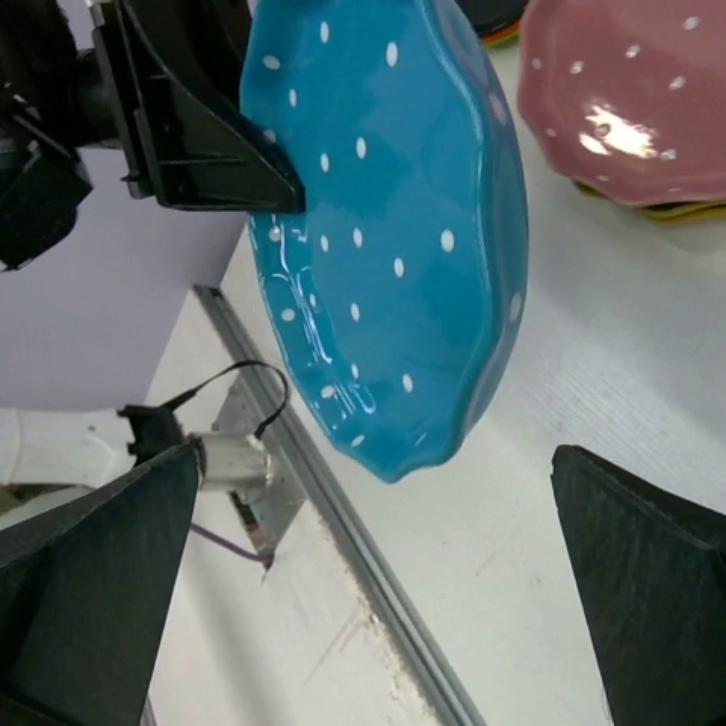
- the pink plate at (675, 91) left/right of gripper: right
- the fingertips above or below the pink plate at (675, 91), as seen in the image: below
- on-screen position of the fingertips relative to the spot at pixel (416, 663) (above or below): above
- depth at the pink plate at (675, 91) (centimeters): 32.2
